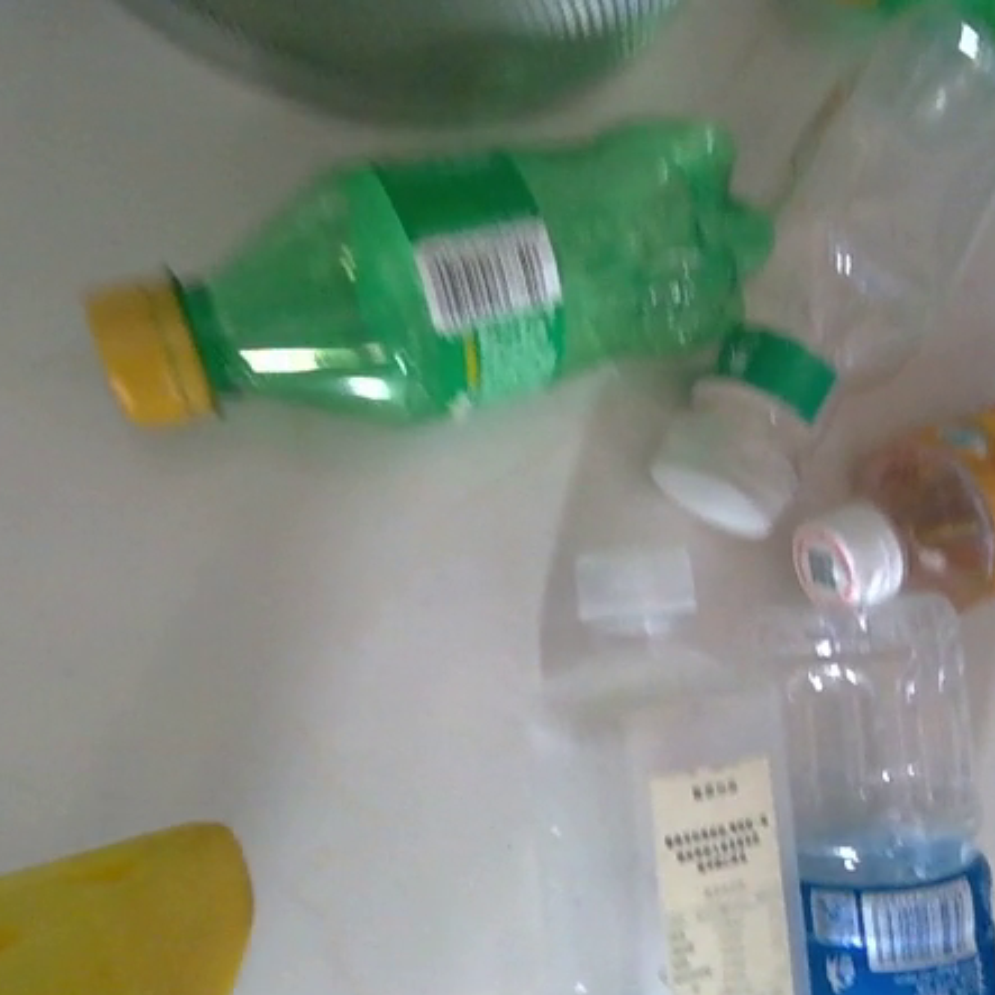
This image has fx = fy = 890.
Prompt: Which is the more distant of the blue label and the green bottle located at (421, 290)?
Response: The farther one is the blue label.

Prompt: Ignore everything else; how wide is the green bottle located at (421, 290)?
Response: Just about 0.055 meters.

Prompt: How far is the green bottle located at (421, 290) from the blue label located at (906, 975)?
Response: That's roughly 0.199 meters.

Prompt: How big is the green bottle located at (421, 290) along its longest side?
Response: I'd say 0.162 meters.

